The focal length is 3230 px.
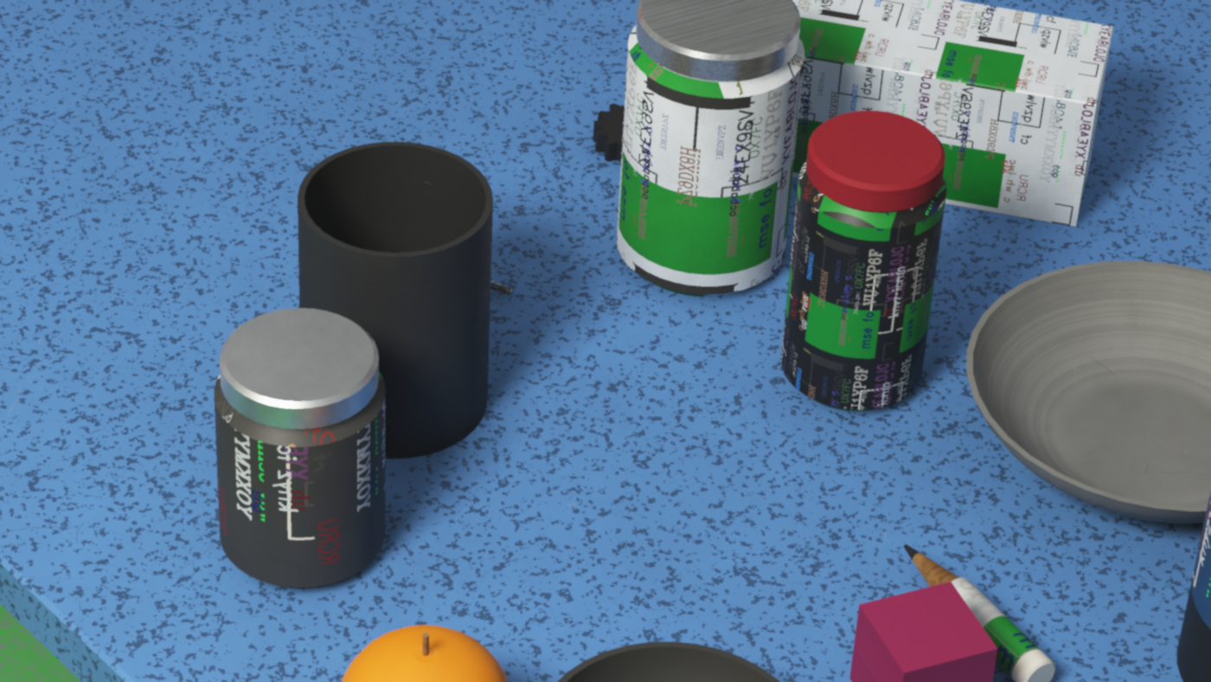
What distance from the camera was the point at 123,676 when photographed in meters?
1.324

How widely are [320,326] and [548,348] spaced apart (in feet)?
0.610

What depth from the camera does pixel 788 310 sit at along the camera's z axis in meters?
1.466

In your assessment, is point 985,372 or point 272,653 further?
point 985,372

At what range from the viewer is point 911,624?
4.285 feet

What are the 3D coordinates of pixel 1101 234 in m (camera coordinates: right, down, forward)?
(0.244, -0.053, 1.591)

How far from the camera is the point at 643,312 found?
1.526m

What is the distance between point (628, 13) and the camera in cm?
172.8

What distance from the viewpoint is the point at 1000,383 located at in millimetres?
1466

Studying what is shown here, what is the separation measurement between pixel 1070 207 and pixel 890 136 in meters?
0.195

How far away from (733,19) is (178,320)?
293 mm

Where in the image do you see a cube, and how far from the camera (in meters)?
[921, 640], 1.299 meters

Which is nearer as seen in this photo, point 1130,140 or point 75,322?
point 75,322

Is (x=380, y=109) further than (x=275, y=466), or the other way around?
(x=380, y=109)

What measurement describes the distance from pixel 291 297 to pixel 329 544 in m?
0.207

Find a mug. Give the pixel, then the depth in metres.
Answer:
[408,290], 1.377 metres

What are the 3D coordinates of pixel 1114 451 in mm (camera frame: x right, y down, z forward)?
(229, 50, 1456)

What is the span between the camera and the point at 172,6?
5.622ft

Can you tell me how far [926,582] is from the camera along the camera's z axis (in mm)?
1388
